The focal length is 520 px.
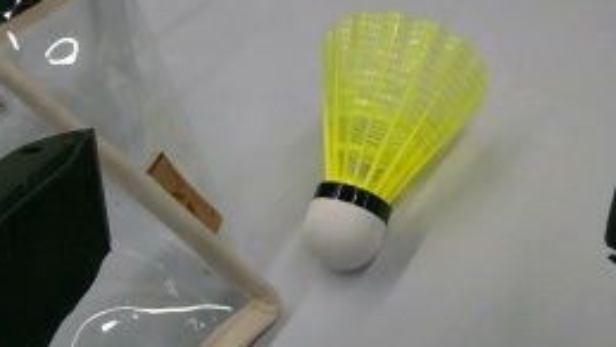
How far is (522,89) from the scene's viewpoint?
8.58 inches

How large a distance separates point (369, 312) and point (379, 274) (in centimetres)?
1.4

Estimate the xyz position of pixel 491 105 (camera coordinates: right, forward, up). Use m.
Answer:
(0.078, 0.215, 0.029)

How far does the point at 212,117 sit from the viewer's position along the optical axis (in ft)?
0.83

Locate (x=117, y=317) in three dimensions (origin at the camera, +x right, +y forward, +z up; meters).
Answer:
(-0.066, 0.182, -0.050)

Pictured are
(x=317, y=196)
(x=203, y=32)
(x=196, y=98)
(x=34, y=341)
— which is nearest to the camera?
(x=34, y=341)

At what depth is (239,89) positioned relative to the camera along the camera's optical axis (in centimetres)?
26.6

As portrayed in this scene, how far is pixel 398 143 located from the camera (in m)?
0.17

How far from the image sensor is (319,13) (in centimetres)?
30.6

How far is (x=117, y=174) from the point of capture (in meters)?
0.14

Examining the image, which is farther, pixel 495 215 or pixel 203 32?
pixel 203 32

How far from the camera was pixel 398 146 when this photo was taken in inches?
6.59

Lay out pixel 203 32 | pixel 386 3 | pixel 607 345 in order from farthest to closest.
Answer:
pixel 203 32 → pixel 386 3 → pixel 607 345

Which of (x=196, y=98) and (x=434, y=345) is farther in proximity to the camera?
(x=196, y=98)

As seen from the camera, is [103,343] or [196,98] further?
[196,98]

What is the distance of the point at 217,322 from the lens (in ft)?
0.56

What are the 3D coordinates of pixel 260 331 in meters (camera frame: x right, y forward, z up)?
(-0.014, 0.161, -0.048)

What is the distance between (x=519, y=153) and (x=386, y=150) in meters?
0.06

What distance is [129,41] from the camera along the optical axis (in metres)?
0.33

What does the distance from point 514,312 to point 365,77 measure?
86 mm

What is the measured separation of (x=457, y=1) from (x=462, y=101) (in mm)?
129

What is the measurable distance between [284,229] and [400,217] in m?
0.04

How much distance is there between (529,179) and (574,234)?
0.087ft
